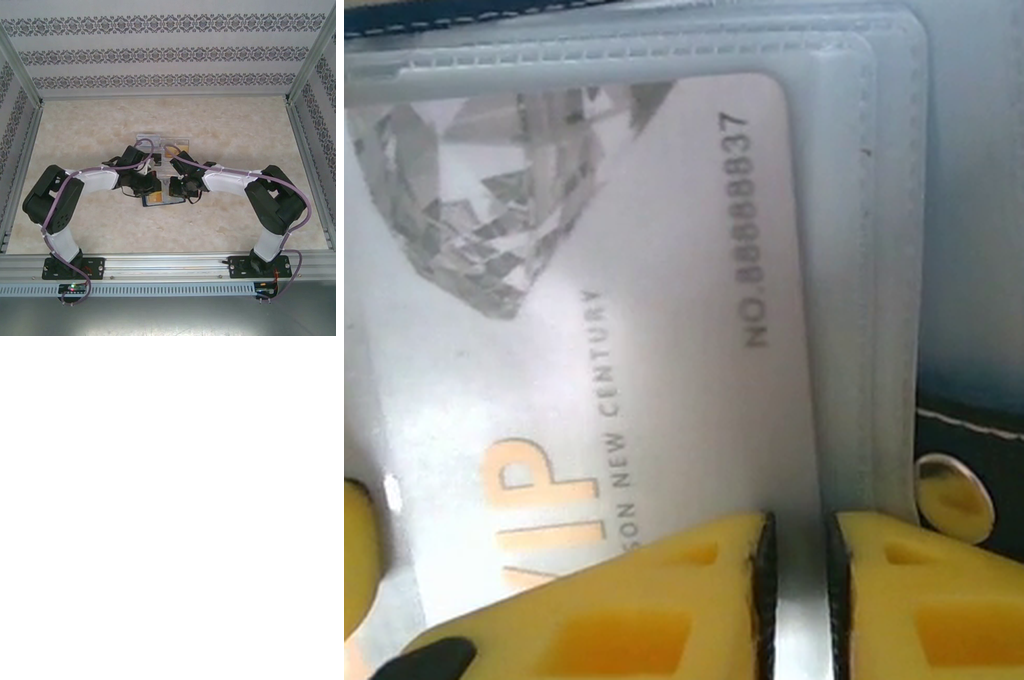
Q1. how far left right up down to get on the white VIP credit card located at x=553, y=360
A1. left 0.027 m; up 0.024 m

